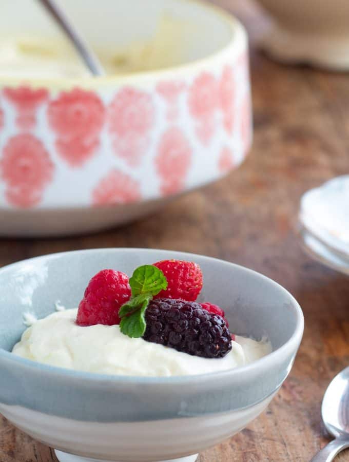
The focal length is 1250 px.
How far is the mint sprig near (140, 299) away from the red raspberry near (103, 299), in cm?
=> 1.5 cm
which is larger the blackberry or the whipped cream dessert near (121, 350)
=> the whipped cream dessert
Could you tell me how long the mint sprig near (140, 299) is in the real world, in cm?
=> 2.5 cm
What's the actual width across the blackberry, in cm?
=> 1.7 cm
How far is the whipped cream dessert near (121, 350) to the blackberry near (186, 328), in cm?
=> 2.3 cm
